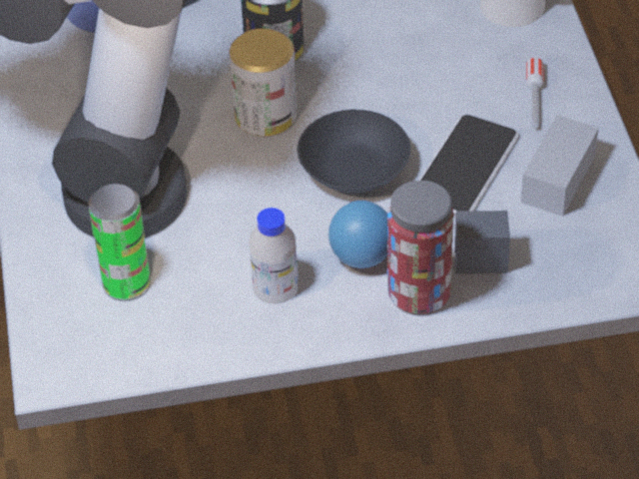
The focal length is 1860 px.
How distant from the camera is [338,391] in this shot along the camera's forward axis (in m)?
3.08

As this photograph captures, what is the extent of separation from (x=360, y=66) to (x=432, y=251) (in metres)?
0.42

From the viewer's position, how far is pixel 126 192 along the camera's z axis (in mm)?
1948

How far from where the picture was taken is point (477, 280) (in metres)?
2.03

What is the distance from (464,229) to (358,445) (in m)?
1.07

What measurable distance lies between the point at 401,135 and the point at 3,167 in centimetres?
46.6

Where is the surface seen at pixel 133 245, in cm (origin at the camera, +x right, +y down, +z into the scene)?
(-19.7, 0.7, 196.4)

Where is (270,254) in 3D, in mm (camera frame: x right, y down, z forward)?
(-52, 16, 1958)

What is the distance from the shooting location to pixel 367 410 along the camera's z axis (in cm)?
305.6

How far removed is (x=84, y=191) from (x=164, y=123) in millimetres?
116

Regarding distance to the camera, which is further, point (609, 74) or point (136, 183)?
point (609, 74)

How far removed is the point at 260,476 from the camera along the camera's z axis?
2.97 meters

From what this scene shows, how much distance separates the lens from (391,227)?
1.92 metres

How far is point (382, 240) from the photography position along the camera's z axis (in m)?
2.00

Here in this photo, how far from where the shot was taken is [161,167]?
2.11 metres

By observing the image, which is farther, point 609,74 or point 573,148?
point 609,74
